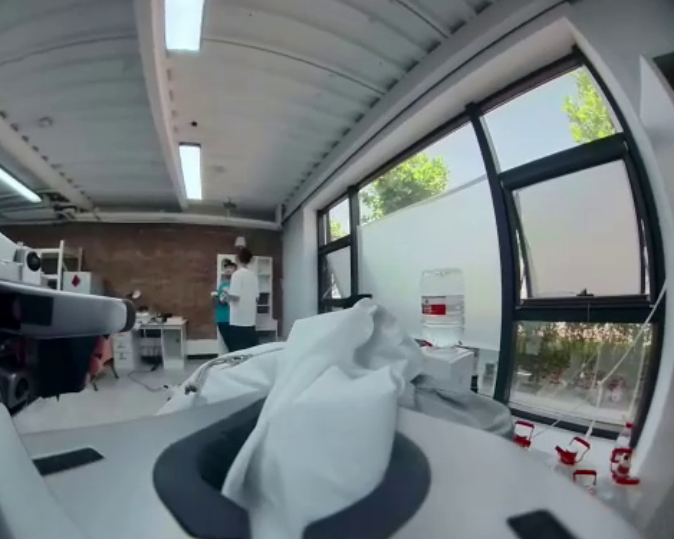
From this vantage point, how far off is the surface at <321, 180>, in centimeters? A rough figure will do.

306 centimeters

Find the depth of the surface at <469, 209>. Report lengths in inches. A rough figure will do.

68 inches

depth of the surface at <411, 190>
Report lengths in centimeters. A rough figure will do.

227 centimeters

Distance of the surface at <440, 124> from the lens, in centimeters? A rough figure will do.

183 centimeters

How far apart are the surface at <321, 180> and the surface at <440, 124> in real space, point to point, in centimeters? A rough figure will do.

172 centimeters

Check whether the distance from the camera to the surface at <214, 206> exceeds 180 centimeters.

Yep

